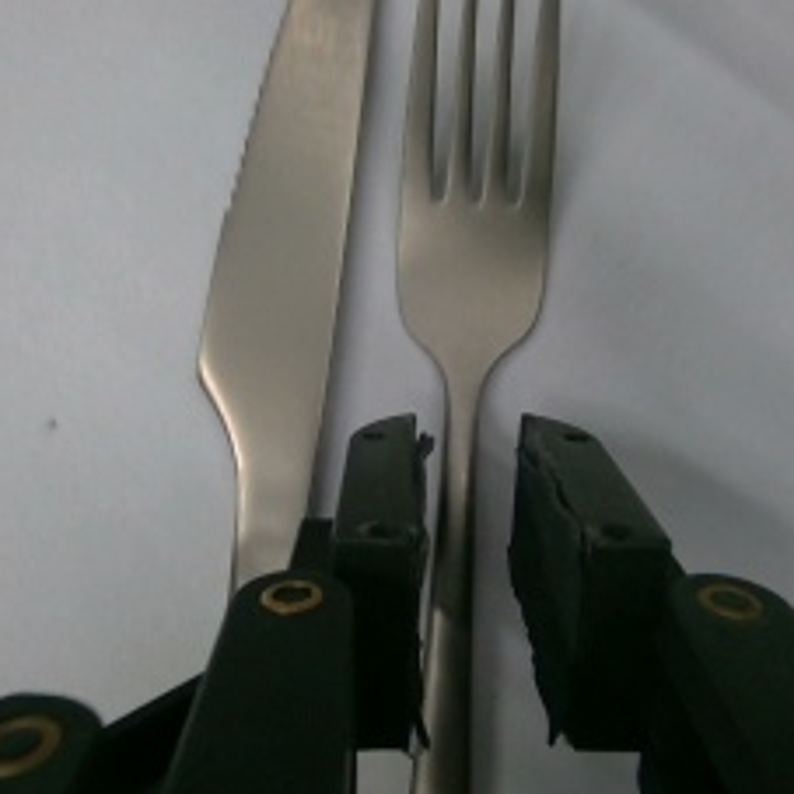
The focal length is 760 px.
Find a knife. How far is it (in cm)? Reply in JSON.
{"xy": [281, 250], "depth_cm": 12.0}
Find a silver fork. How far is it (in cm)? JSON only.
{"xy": [477, 215], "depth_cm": 11.7}
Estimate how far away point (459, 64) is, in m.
0.12
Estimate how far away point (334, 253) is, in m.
0.12
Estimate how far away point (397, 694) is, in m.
0.07
